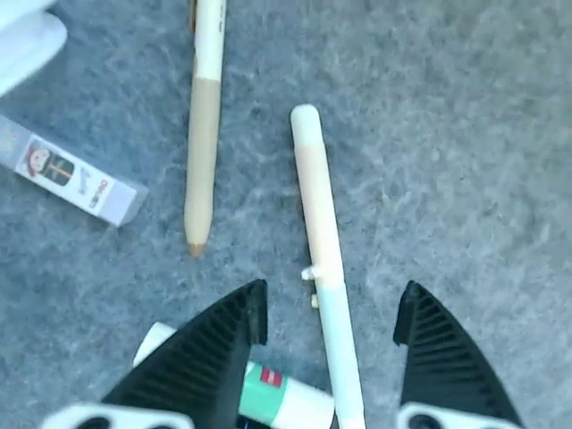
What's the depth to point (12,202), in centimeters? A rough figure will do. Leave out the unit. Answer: 17
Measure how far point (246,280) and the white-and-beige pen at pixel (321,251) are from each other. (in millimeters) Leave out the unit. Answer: 35
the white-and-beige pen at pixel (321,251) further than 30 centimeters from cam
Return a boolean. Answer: false
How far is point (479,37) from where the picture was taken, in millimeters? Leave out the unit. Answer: 165
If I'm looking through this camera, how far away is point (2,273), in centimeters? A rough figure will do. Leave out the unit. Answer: 17
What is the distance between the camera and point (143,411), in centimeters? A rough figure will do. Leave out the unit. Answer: 8
